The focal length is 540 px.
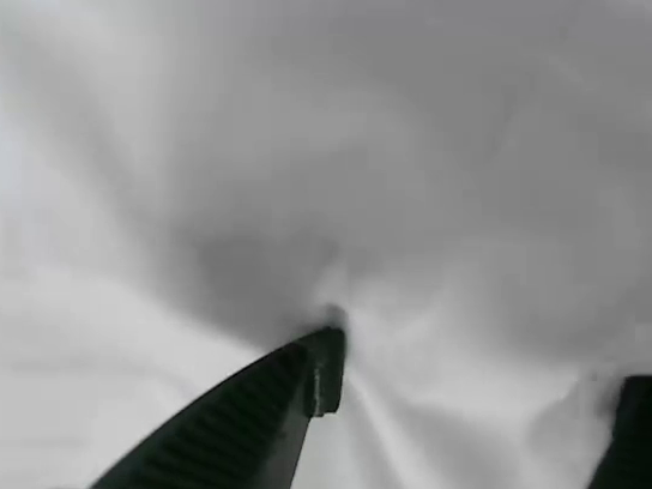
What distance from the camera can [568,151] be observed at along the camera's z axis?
9.6 centimetres

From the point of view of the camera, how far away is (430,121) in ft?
0.31

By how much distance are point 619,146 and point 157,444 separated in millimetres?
94

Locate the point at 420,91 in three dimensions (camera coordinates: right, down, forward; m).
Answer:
(0.016, -0.026, 0.092)

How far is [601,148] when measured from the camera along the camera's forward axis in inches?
3.74

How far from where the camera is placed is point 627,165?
0.10 metres

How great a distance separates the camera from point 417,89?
92 millimetres

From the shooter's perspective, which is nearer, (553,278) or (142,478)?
(142,478)

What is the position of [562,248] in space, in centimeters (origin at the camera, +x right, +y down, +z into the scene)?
(4.7, 0.1, 10.4)

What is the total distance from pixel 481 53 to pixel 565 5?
1.4cm

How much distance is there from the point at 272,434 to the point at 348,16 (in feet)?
0.23

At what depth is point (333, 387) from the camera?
11.8cm

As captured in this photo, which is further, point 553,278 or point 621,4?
point 553,278

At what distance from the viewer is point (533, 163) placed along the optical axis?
0.10 m

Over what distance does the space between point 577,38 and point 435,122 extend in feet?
0.09

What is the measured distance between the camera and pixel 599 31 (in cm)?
8.4

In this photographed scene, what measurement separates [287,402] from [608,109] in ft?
0.26

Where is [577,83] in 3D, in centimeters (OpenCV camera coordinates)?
(4.2, -2.7, 8.9)

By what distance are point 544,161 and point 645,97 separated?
0.062 ft

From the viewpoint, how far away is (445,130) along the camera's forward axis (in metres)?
0.10
